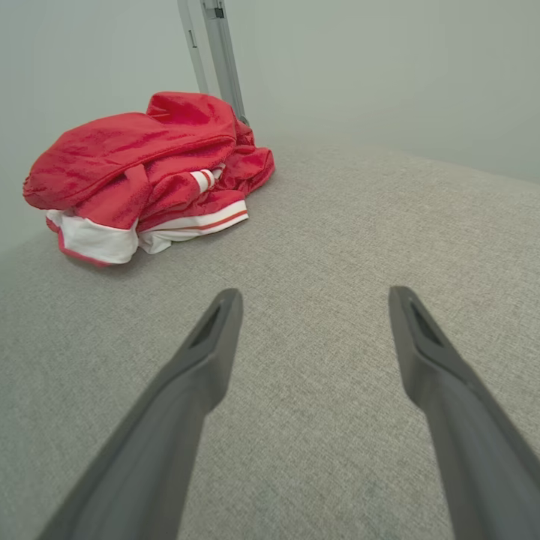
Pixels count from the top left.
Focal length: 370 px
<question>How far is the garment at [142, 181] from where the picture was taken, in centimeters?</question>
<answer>29.4 centimeters.</answer>
